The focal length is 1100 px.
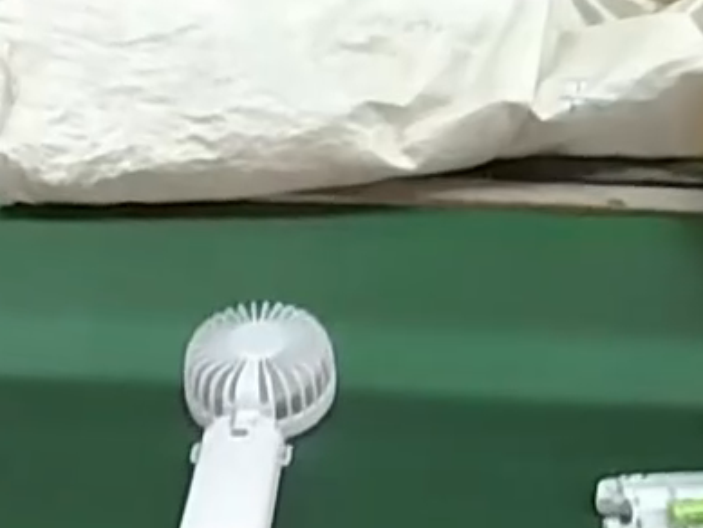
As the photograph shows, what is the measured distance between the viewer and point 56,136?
33.68 inches

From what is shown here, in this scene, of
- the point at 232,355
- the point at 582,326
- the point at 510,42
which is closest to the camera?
the point at 232,355

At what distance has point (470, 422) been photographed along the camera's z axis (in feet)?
2.409

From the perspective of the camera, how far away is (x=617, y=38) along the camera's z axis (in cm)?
88.9

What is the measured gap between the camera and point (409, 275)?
84.3 cm

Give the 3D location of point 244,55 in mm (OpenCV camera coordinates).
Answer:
(-85, -167, 884)

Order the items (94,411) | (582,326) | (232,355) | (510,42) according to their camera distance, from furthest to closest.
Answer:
(510,42)
(582,326)
(94,411)
(232,355)

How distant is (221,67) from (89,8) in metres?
0.149

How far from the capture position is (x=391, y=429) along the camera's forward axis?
2.429ft

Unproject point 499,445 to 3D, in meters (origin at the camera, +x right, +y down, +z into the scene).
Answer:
(0.100, 0.122, 0.729)

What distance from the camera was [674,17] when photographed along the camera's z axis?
0.873 m

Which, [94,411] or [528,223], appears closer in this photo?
[94,411]

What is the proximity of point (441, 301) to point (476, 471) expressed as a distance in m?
0.153

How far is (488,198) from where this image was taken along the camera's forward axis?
841 millimetres

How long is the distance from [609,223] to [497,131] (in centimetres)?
11.2

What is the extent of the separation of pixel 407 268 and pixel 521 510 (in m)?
0.214

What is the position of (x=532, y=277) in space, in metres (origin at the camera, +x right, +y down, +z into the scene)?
(0.136, 0.010, 0.816)

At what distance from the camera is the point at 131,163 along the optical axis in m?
0.839

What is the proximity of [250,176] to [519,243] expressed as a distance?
0.689 feet

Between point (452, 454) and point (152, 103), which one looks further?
point (152, 103)

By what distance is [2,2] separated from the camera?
0.949 meters

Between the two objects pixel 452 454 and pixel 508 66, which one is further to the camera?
pixel 508 66

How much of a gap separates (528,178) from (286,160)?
0.191m
